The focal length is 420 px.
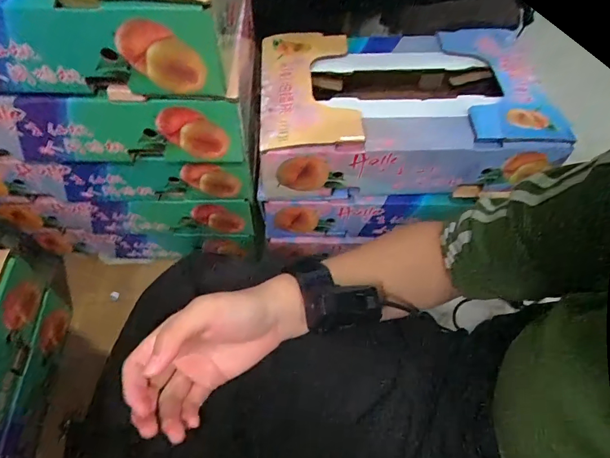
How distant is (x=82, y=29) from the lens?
36.6cm

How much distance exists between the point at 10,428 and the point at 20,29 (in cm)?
44.2

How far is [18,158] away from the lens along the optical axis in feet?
1.654

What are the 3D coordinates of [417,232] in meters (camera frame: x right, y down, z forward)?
(0.120, 0.003, 0.451)

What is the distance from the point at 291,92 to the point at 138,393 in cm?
43.2

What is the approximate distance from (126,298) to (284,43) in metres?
0.495

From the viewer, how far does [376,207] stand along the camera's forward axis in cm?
61.8

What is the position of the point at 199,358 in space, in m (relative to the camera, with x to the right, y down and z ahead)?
(-0.090, 0.111, 0.361)

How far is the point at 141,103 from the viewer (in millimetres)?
437

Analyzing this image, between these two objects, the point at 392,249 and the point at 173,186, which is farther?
the point at 173,186

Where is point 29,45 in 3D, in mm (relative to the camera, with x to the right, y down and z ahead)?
(-245, -163, 375)

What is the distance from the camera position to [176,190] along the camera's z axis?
0.586 meters

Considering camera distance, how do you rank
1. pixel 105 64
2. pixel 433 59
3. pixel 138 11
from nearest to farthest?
pixel 138 11
pixel 105 64
pixel 433 59

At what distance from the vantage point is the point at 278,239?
2.265 ft

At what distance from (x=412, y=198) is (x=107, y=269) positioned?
1.763 ft

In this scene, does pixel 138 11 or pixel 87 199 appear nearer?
pixel 138 11

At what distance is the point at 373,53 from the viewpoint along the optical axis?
25.26 inches

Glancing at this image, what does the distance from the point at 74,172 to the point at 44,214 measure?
138mm

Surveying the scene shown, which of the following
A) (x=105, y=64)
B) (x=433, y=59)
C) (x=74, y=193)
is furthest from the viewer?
(x=433, y=59)

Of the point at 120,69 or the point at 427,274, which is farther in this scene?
the point at 427,274

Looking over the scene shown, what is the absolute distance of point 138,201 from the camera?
1.978ft

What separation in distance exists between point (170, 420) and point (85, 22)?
0.335 m

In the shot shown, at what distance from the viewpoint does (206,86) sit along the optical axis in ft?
1.364
